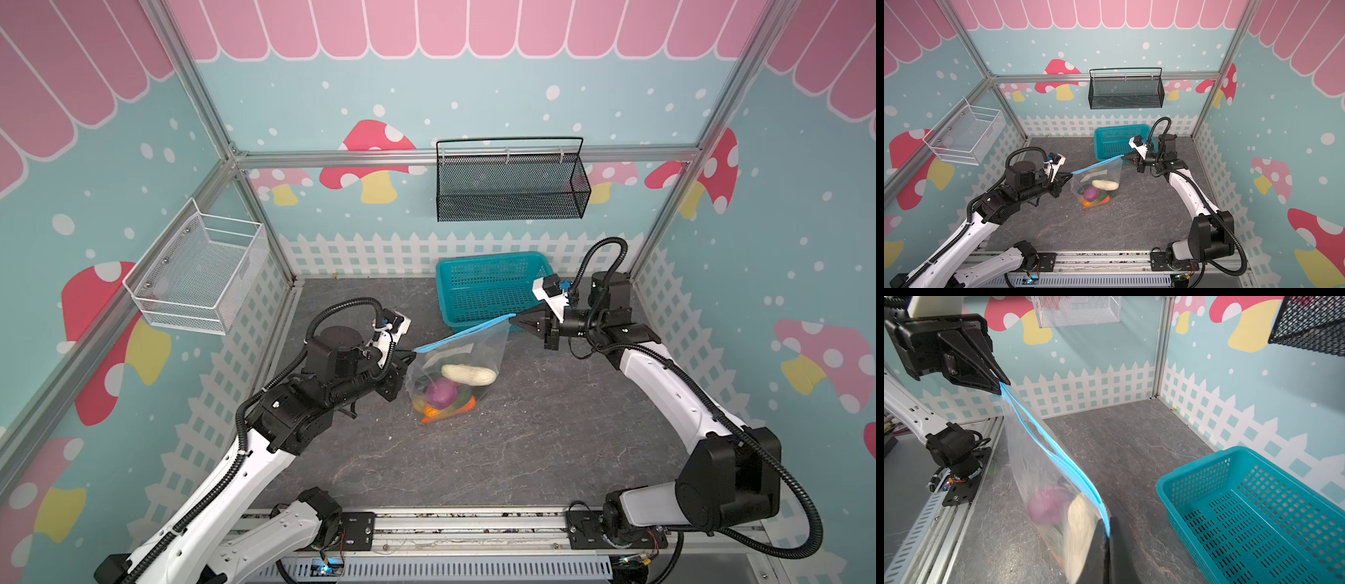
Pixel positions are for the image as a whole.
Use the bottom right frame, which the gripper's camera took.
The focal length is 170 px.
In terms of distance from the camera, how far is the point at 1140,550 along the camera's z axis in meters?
0.350

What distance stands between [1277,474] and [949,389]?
1031 mm

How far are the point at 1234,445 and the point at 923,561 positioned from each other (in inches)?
32.03

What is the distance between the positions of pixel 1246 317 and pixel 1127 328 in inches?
15.83

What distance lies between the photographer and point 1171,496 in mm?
371

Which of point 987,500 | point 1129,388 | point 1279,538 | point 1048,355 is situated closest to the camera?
point 1279,538

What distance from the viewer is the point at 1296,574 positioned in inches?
12.60

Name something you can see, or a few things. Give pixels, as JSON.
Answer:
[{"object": "zip-top bag", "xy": [1031, 457]}, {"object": "zipper", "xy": [1054, 452]}]

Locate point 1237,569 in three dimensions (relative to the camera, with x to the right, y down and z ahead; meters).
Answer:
(0.226, 0.224, 0.325)

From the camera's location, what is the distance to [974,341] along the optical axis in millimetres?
203

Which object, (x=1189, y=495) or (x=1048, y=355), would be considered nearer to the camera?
(x=1189, y=495)

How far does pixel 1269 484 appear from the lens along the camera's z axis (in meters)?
0.374

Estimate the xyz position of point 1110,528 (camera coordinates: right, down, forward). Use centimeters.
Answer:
(-0.2, 4.0, 8.3)

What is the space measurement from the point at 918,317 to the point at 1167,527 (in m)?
0.504

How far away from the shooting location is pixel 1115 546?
72 millimetres

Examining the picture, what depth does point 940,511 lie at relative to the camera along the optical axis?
0.411 metres

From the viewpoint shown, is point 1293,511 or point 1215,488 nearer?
point 1293,511

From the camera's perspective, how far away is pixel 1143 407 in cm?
76.4
